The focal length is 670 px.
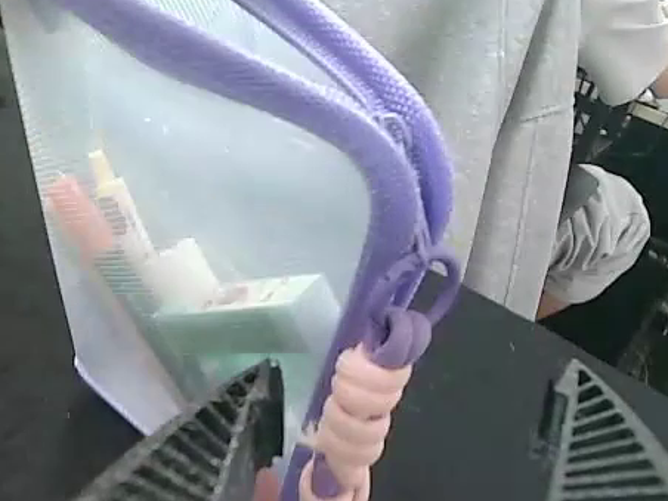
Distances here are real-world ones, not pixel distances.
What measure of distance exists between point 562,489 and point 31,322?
0.920ft

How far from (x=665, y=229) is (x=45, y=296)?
1.42m

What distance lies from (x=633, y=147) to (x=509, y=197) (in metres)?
0.95

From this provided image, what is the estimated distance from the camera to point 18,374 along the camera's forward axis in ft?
0.95

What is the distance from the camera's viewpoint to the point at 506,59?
571 millimetres

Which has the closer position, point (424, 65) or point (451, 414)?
point (451, 414)

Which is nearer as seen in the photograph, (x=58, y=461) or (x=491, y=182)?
(x=58, y=461)

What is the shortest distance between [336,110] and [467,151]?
0.50 m

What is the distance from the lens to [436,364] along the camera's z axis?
36.6 cm

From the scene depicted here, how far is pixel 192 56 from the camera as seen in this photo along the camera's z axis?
0.360 feet

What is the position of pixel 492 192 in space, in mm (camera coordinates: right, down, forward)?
(145, -53, 611)

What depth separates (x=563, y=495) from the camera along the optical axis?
93 millimetres

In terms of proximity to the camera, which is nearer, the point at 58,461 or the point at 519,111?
the point at 58,461

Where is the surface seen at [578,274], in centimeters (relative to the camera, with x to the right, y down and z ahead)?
(37.6, 3.6, 102.8)

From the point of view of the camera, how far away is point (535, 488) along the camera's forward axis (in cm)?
30.5

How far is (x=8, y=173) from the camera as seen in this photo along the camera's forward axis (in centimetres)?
41.5

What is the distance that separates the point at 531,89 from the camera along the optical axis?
586 millimetres

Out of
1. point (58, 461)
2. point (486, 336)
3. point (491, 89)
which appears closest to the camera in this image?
point (58, 461)

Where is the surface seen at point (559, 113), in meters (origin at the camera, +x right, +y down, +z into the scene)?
(0.200, -0.122, 0.598)

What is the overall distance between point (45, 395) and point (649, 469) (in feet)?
0.84

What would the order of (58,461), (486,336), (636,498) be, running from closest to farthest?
(636,498), (58,461), (486,336)

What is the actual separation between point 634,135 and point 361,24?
0.99 m

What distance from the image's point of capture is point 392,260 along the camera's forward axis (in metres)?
0.12
